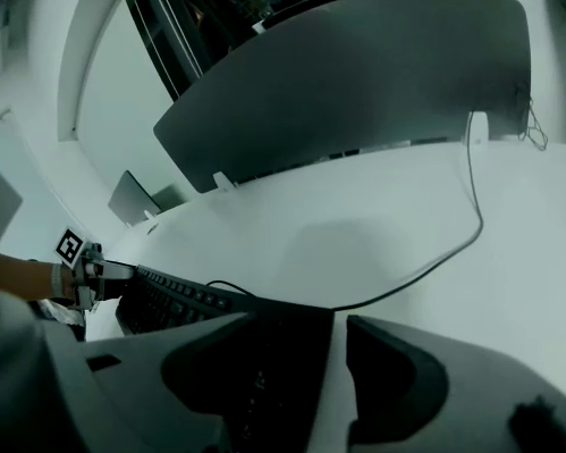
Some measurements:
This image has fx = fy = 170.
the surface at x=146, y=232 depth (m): 0.65
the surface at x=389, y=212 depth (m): 0.17
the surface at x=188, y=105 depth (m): 0.31
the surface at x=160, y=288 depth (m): 0.18
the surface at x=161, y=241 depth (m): 0.45
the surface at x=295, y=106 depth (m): 0.26
